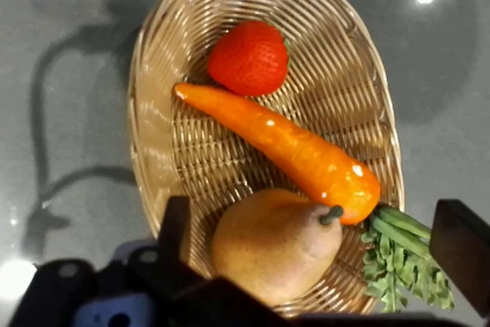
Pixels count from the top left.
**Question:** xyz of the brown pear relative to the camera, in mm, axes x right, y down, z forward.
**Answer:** (18, 40, 227)

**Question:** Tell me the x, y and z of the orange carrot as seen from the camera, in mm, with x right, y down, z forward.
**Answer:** (30, -15, 270)

